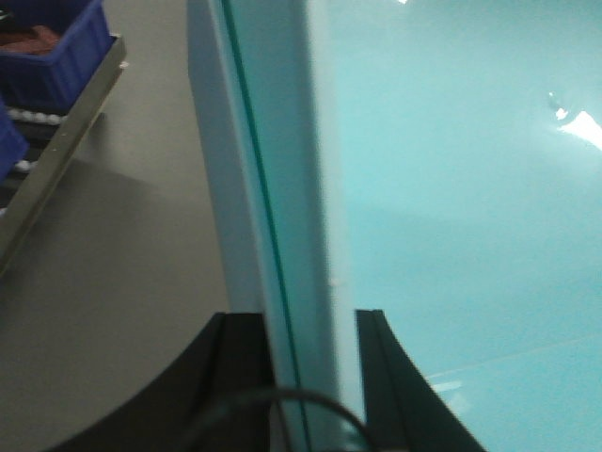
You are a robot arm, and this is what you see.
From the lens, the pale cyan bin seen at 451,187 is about 0.202m away.
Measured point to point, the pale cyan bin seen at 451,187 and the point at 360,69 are 0.064m apart.
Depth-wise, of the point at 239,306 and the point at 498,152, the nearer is the point at 239,306.
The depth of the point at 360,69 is 0.198m.
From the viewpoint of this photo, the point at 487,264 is 0.209m away.
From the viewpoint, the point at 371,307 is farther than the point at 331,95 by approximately 0.131m.
